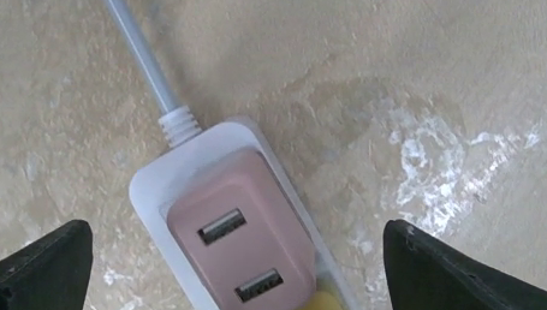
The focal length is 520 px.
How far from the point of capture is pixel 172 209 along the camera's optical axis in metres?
0.132

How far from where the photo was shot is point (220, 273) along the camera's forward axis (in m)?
0.131

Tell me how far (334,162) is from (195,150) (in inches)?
2.33

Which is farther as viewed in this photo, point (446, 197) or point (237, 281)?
point (446, 197)

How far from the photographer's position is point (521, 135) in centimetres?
20.4

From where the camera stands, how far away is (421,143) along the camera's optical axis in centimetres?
20.4

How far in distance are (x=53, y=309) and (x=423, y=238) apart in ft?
0.289

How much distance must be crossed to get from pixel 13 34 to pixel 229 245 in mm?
133

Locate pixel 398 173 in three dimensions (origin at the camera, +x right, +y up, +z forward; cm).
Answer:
(4.8, -0.7, 20.5)

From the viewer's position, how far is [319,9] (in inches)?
7.82

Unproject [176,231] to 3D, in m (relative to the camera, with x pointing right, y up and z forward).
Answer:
(-0.025, -0.019, 0.131)

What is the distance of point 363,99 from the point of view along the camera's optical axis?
0.663 ft

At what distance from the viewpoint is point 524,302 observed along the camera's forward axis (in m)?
0.089

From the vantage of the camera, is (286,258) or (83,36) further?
(83,36)

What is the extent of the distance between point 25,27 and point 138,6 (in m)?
0.045

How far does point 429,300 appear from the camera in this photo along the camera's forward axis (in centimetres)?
11.4

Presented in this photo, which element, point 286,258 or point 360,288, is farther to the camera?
point 360,288

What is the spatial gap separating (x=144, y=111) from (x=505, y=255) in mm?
153

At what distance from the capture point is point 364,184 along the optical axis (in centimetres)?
20.6

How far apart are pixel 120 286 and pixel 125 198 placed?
3.7 cm

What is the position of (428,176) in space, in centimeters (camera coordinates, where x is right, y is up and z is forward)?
(6.0, -0.8, 20.5)
